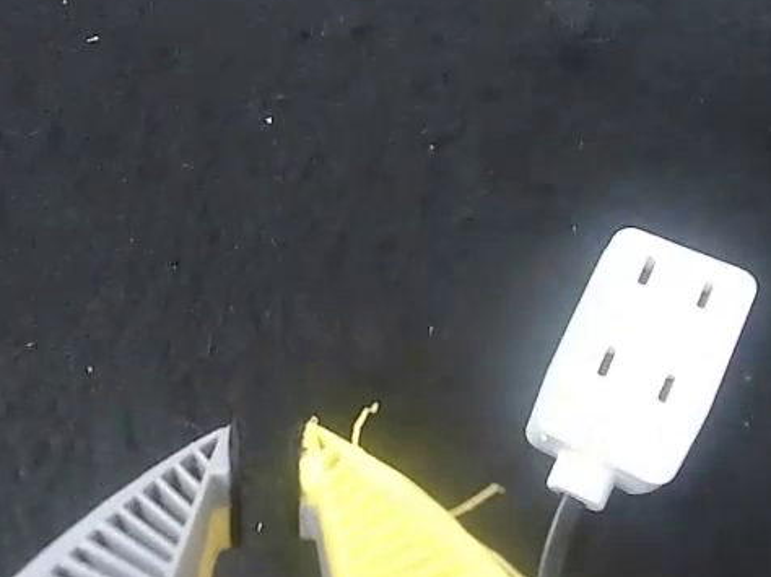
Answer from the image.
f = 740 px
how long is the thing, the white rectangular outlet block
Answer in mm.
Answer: around 57 mm
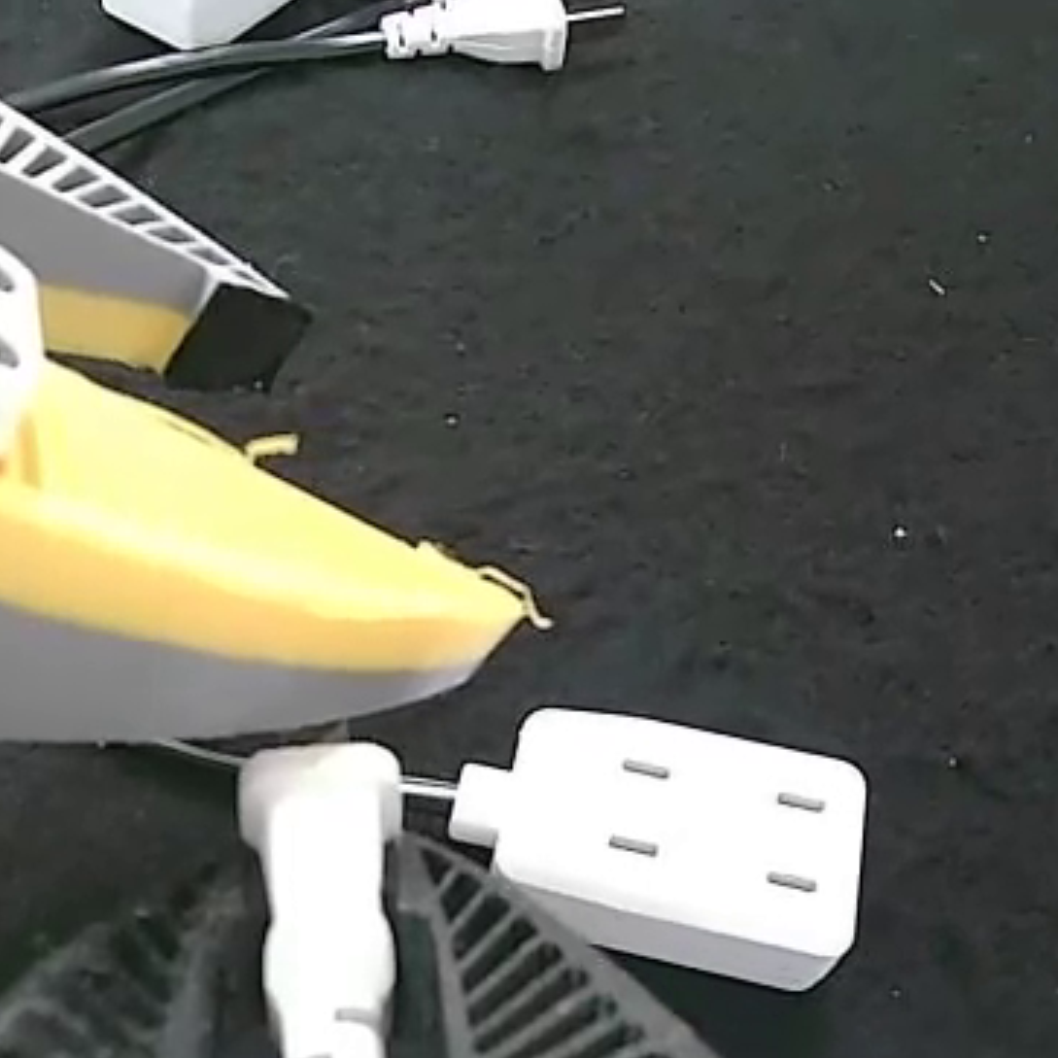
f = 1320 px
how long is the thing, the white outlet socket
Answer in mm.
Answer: around 57 mm
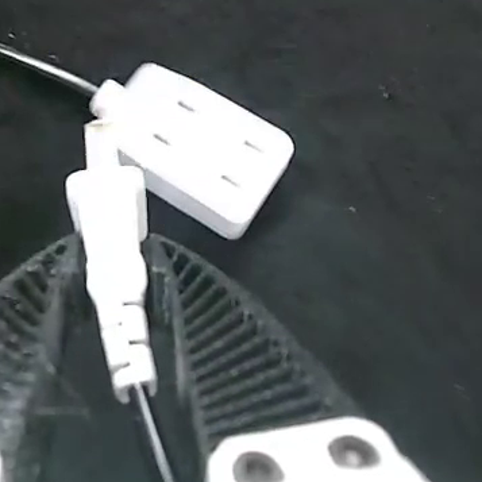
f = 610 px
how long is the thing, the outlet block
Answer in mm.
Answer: around 57 mm
